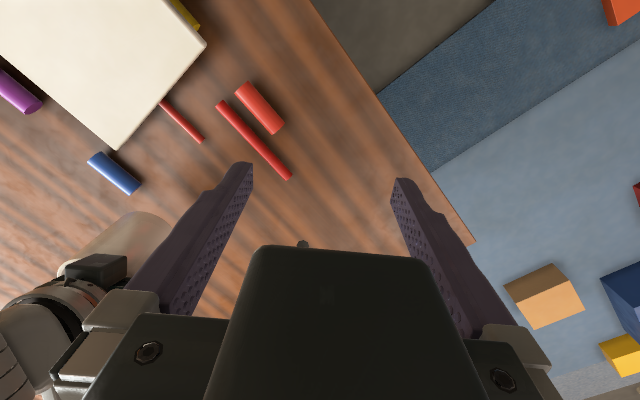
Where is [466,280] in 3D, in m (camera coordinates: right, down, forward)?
(0.047, 0.026, 0.094)

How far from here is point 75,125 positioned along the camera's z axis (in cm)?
41.7

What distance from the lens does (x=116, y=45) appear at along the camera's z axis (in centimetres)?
34.0

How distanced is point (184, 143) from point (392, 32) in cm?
87.2

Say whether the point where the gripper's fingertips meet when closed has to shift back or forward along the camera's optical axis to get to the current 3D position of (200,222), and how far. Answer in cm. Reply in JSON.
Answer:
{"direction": "back", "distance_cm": 6.2}

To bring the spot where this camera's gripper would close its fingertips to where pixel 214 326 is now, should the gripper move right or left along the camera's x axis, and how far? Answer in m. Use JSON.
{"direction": "left", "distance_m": 0.024}

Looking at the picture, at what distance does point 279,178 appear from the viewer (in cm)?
45.2

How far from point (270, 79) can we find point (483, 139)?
1035 mm

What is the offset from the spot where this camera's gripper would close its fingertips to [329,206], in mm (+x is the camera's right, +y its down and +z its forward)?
(14, 21, 306)

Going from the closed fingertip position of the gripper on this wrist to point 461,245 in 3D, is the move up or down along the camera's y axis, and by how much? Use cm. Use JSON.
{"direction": "down", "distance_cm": 2.7}

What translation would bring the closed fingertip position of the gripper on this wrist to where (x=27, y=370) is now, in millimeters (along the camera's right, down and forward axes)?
(-187, 118, 15)

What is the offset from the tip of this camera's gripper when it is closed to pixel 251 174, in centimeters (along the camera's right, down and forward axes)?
(-4.0, -0.4, -0.7)

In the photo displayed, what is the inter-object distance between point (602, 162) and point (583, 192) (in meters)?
0.138

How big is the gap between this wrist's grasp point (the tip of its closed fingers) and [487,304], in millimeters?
104

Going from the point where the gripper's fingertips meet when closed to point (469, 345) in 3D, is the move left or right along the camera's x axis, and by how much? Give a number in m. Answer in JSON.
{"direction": "right", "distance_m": 0.030}

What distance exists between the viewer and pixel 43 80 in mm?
375

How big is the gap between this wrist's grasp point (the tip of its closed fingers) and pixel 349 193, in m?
0.297

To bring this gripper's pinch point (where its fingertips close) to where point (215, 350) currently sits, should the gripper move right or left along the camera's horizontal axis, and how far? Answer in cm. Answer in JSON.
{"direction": "left", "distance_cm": 2.2}

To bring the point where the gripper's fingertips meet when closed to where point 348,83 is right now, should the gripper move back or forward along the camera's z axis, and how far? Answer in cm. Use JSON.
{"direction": "forward", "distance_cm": 21.4}

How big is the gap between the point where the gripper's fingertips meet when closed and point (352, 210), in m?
0.315
